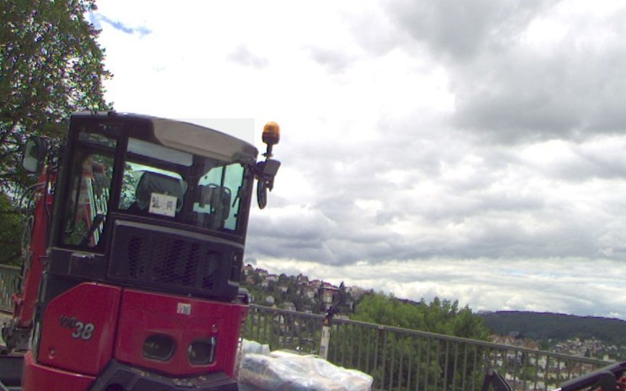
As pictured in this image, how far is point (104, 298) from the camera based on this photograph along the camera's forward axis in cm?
435

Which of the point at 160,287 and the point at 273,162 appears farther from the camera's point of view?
the point at 273,162

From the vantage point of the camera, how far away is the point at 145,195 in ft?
14.7

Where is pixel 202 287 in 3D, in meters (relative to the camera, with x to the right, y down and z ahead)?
(-0.71, 0.56, 4.50)

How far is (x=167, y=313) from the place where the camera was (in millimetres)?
4394

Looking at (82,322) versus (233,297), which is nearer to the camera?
(82,322)

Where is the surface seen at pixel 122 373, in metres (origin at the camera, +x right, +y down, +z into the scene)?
(-1.15, 1.03, 4.19)

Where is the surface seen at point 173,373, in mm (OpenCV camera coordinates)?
(-875, 1064, 4353)

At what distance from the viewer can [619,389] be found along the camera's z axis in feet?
17.1

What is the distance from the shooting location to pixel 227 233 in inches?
185

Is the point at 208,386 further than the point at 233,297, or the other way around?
the point at 233,297

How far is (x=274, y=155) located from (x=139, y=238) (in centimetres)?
114

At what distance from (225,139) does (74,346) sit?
1.57 m

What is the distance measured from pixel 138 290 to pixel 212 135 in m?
1.06

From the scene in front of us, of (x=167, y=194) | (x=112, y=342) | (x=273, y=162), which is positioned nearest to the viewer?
(x=112, y=342)

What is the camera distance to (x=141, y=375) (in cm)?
421

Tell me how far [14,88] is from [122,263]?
2448 centimetres

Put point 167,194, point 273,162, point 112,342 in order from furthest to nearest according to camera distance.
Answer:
point 273,162 > point 167,194 > point 112,342

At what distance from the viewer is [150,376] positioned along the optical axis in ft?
13.8

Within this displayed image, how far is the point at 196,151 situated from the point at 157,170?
259 millimetres

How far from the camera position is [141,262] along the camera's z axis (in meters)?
4.40

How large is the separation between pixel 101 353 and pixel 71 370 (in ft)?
0.75

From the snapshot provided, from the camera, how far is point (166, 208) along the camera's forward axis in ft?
14.7
